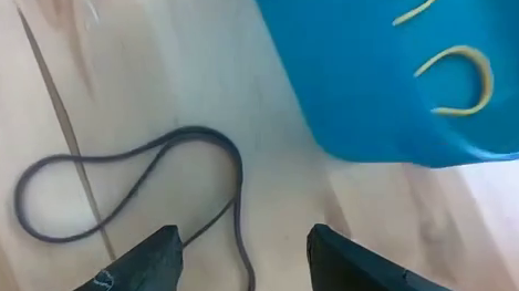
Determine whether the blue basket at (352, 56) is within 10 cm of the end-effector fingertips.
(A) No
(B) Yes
(B) Yes
